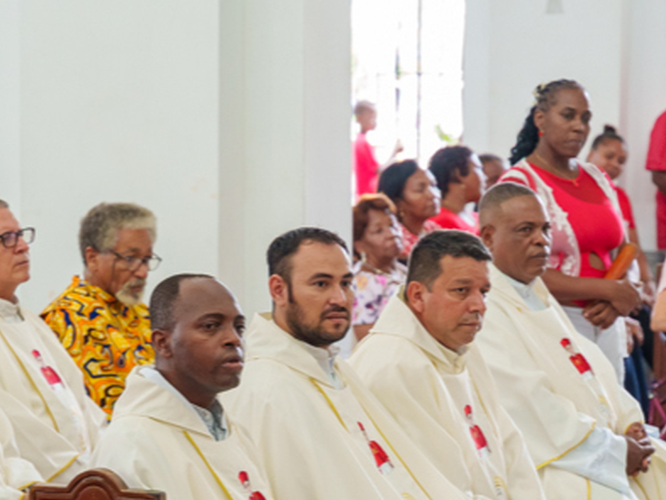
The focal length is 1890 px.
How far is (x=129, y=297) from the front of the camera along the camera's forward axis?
5490 mm

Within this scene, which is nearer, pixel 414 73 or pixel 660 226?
pixel 660 226

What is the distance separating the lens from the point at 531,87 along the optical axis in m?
9.52

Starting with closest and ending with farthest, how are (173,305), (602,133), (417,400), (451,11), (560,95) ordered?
(173,305), (417,400), (560,95), (602,133), (451,11)

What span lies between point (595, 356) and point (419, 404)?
4.09 ft

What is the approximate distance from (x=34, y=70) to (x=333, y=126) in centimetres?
98

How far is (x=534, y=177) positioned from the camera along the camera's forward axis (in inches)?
257

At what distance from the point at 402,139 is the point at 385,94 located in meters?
0.41

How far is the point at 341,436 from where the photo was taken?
13.5 feet

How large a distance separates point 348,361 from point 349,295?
458 mm

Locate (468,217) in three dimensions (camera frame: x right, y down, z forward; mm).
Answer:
(582, -137, 8174)

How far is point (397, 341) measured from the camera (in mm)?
4745

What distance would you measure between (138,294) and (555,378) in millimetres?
1240

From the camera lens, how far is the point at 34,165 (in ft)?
19.5

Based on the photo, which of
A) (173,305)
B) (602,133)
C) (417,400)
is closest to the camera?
(173,305)

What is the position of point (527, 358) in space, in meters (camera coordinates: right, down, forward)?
(0.56, 0.31, 5.45)

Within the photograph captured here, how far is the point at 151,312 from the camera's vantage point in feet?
12.5

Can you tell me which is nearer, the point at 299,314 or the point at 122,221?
the point at 299,314

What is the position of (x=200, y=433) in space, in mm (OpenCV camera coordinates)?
(-265, 367, 3774)

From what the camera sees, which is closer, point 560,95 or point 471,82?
point 560,95

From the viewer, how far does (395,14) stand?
15.0m

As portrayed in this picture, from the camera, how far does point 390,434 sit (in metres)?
4.40

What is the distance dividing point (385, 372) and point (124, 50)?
1707mm
